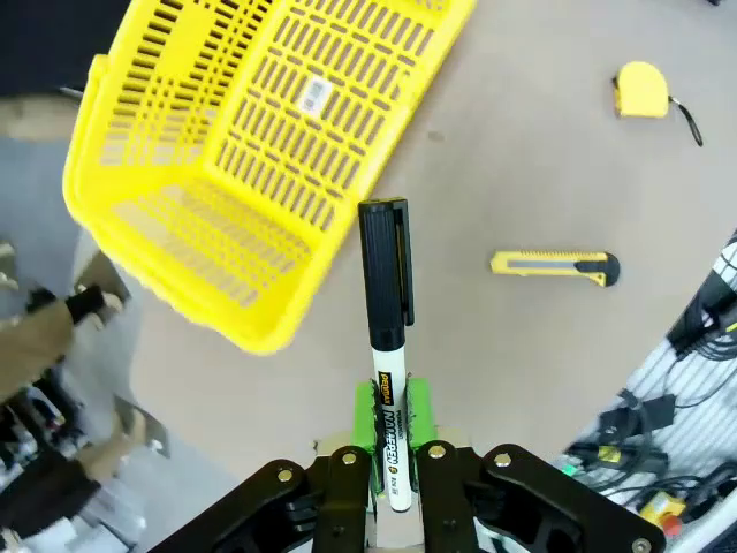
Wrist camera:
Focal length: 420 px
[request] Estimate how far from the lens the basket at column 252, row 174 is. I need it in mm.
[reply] 461 millimeters
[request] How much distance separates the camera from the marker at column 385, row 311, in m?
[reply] 0.128 meters
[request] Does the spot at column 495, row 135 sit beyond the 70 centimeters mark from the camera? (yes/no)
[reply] no
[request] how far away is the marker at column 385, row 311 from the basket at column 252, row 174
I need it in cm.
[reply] 38.2 centimeters
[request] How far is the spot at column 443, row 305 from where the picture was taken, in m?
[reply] 0.460 meters
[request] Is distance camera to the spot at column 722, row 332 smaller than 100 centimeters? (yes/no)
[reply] yes
